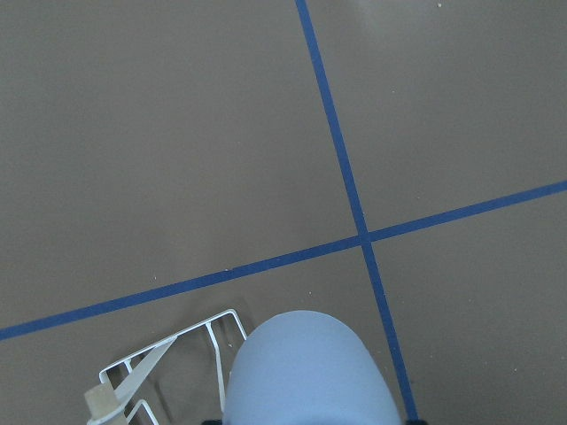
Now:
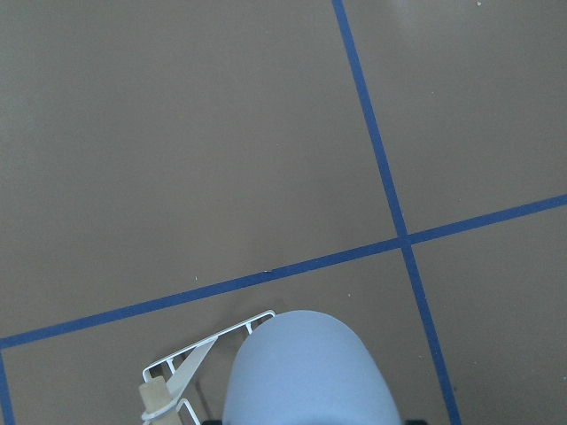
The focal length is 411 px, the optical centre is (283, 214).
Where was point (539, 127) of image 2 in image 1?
[494, 128]
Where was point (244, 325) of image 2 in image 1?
[204, 324]
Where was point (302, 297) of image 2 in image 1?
[263, 296]
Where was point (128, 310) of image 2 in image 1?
[84, 311]
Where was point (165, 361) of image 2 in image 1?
[122, 362]
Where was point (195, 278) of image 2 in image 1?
[154, 277]
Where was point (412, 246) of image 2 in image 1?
[372, 244]
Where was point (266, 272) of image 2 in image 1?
[226, 270]
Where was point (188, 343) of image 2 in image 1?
[146, 343]
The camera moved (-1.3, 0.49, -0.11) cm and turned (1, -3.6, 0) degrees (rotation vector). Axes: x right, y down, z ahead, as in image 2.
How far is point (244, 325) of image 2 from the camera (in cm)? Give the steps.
Match in image 1: (204, 324)
Lens distortion: small
Corrected for the turn = (204, 324) rotated by (-1, 3.6, 0) degrees = (230, 331)
Disparity in x = 230 − 244 = -14 px
Pixels from centre = 230 − 283 = -53 px
Depth = (focal length × move right − pixels from centre × move ahead) ÷ disparity = (411 × (-1.3) − (-53) × (-0.11)) ÷ (-14) = (-534.3 − 5.83) ÷ (-14) = -540.13 ÷ (-14) = 38.6 cm
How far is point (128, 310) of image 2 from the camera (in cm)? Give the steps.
Match in image 1: (84, 311)
Lens distortion: small
Corrected for the turn = (84, 311) rotated by (-1, 3.6, 0) degrees = (114, 316)
Disparity in x = 114 − 128 = -14 px
Pixels from centre = 114 − 283 = -169 px
Depth = (focal length × move right − pixels from centre × move ahead) ÷ disparity = (411 × (-1.3) − (-169) × (-0.11)) ÷ (-14) = (-534.3 − 18.59) ÷ (-14) = -552.89 ÷ (-14) = 39.5 cm
